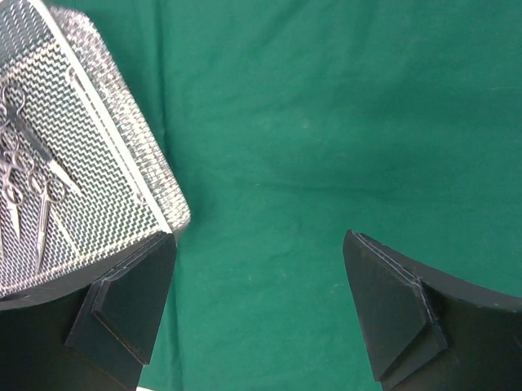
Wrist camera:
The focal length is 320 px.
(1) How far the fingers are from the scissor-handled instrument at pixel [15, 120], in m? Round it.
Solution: 0.34 m, roughly.
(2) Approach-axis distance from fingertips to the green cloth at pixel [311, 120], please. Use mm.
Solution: Roughly 158 mm ahead of the tips.
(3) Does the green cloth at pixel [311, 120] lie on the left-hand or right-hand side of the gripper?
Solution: Right for the green cloth at pixel [311, 120].
